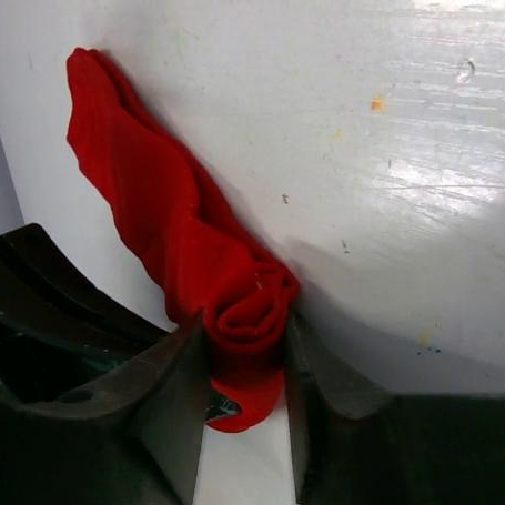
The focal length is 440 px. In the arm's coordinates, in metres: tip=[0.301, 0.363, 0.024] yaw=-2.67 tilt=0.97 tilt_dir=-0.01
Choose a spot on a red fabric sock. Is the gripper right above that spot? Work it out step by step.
Red fabric sock: at (174, 219)
Where the gripper would land: (276, 306)
Offset right in the picture ~ -0.046 m
Offset up in the picture ~ 0.022 m
Picture right, in the arm's axes = (cos(yaw), sin(yaw)) = (cos(-2.67), sin(-2.67)) = (-0.891, -0.454)
Picture up, in the arm's axes = (-sin(yaw), cos(yaw)) = (0.454, -0.891)
Move = offset right * picture right + offset up * picture up = -0.046 * (-0.891, -0.454) + 0.022 * (0.454, -0.891) = (0.051, 0.001) m
Target = tip + move = (0.301, 0.363) + (0.051, 0.001) = (0.352, 0.364) m
Distance to move = sqrt(0.051**2 + 0.001**2) = 0.051 m
Lined up (within 0.02 m)? 0.051 >= 0.02, so no
